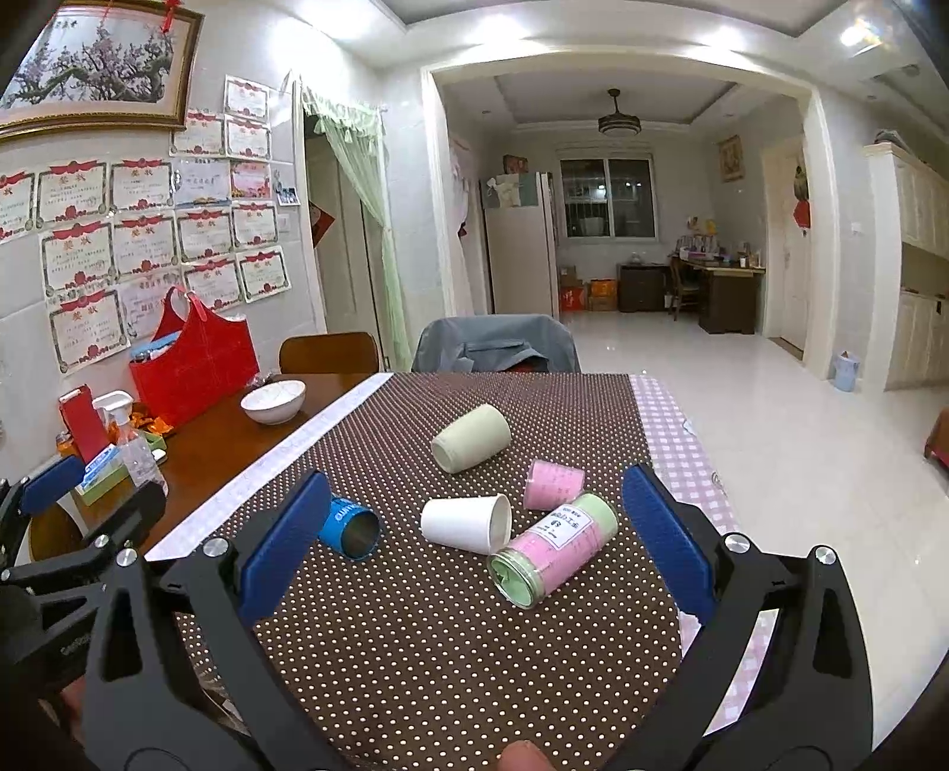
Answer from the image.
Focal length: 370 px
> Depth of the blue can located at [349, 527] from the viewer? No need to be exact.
Approximately 36 centimeters.
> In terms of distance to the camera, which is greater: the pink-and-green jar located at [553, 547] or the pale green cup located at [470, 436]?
The pale green cup.
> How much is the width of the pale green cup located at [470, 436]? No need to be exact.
Approximately 7 centimeters.
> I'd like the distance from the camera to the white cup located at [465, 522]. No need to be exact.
Approximately 36 centimeters.
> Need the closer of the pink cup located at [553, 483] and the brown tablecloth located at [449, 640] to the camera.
The brown tablecloth.
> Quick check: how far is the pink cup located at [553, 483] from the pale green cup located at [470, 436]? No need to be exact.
Approximately 15 centimeters.
